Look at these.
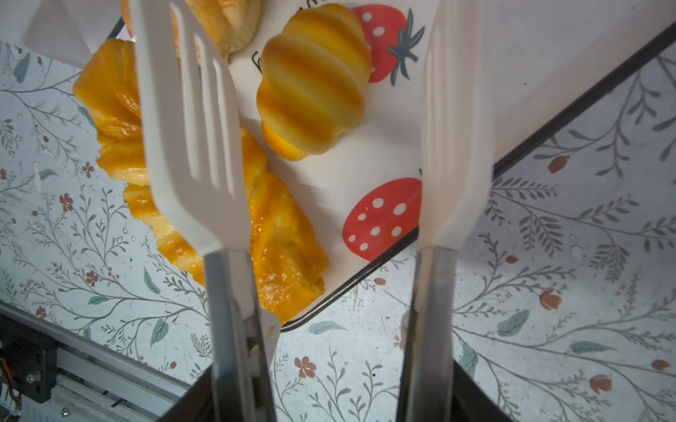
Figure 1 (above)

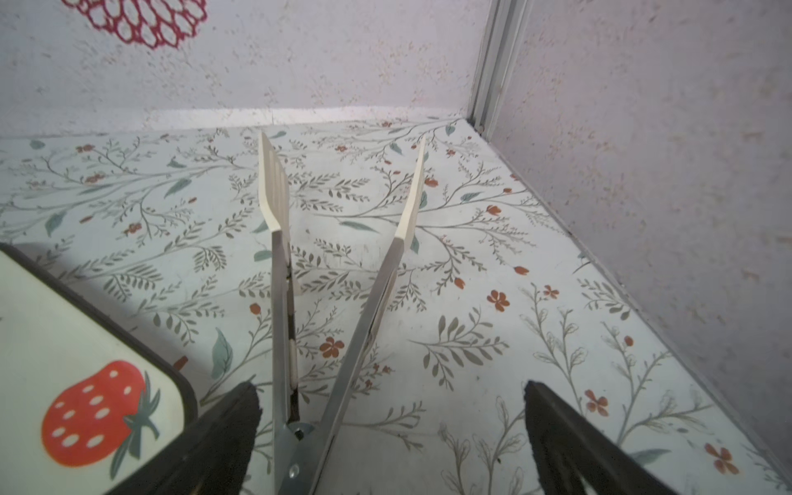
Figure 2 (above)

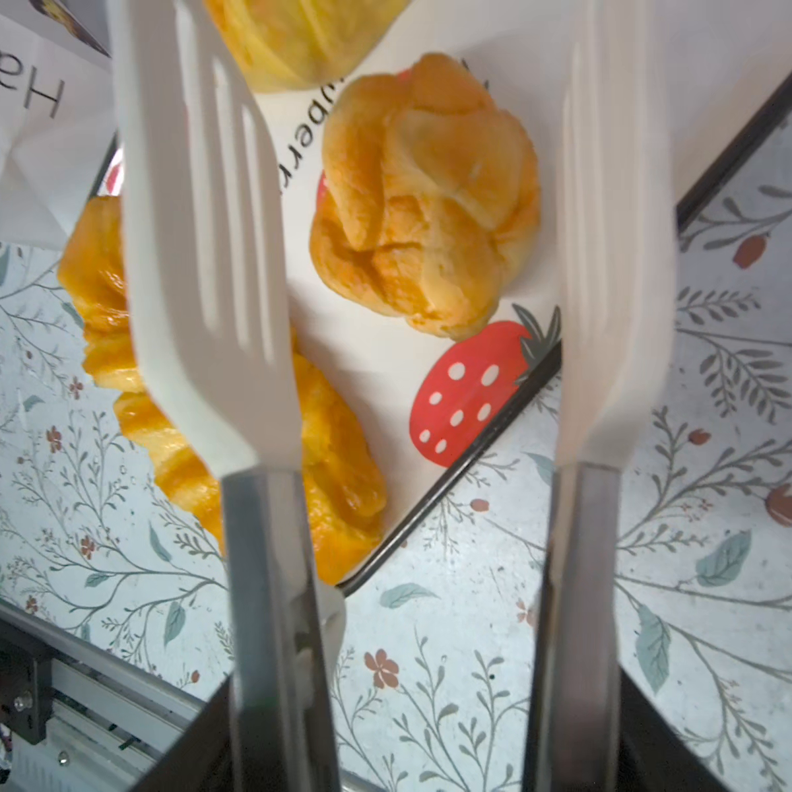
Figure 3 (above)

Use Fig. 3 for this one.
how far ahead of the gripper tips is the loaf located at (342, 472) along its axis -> 3.2 in
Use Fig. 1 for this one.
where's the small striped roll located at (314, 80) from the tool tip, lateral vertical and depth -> 0.4 in left / 3.4 in up / 2.9 in forward
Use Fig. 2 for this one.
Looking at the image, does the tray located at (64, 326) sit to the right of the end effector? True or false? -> false
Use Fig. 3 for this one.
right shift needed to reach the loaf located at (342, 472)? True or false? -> false
